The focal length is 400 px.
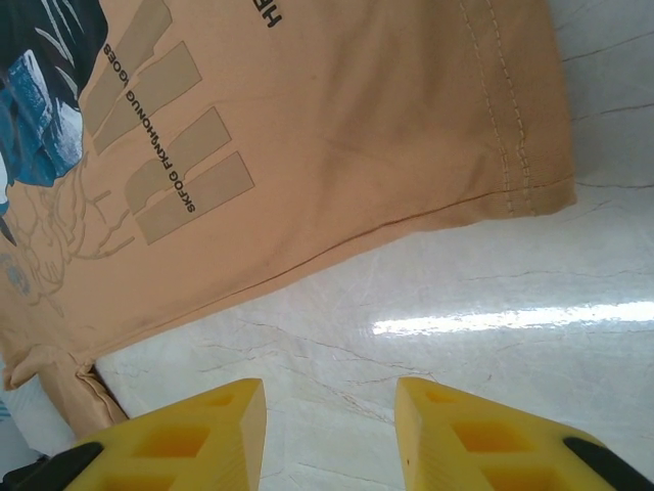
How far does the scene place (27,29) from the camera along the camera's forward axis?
8.68 inches

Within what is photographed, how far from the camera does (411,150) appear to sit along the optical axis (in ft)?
0.437

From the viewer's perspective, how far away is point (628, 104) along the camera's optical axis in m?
0.100

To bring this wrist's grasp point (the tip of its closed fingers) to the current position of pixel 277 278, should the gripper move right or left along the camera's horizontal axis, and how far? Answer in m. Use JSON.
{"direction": "left", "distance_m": 0.023}

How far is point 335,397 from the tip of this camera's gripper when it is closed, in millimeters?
113

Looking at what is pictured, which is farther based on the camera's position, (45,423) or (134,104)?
(45,423)

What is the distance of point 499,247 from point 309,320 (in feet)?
0.305

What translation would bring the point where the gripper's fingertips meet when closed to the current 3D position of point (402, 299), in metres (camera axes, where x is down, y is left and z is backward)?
(-0.015, -0.030, -0.064)

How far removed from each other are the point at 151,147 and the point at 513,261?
0.570 ft

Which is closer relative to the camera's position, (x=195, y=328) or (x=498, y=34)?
(x=498, y=34)

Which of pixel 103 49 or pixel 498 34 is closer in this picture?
pixel 498 34

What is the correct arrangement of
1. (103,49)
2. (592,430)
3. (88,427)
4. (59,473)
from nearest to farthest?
(59,473) < (592,430) < (103,49) < (88,427)

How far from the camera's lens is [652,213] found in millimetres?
105

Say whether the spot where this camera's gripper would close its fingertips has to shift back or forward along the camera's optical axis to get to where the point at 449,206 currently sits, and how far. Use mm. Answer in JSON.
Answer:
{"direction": "forward", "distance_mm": 40}

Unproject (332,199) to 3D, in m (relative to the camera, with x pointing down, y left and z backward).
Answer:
(-0.018, -0.004, -0.157)

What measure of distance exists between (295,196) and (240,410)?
0.345 ft

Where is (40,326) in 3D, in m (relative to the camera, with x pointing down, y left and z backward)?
(0.078, 0.276, -0.389)

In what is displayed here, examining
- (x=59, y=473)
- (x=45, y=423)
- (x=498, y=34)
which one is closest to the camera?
(x=59, y=473)

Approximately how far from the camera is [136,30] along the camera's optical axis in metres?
0.179

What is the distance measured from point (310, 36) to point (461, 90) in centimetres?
5.6

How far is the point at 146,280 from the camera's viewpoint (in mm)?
252

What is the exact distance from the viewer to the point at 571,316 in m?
0.126

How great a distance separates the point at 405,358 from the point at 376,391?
26mm

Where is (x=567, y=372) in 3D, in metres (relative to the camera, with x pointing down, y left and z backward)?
(0.042, -0.082, -0.133)

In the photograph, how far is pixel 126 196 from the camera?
0.752 feet

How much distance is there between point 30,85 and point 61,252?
0.395 feet

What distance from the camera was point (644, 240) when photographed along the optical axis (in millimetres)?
108
